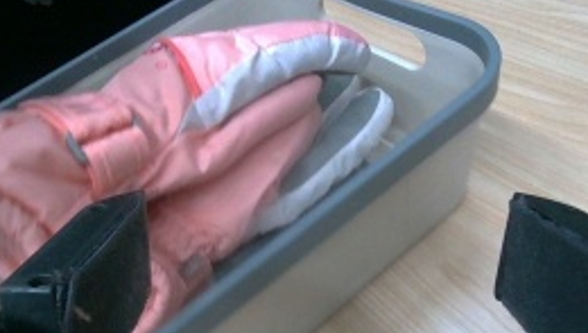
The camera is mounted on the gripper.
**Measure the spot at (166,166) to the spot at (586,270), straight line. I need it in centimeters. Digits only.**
14.0

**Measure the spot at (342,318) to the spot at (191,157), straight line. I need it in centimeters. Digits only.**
11.3

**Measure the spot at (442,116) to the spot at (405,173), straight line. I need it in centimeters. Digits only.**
2.6

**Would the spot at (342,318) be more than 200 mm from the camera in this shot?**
yes

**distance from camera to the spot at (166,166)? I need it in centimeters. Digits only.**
17.8

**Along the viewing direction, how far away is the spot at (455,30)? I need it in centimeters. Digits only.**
23.1

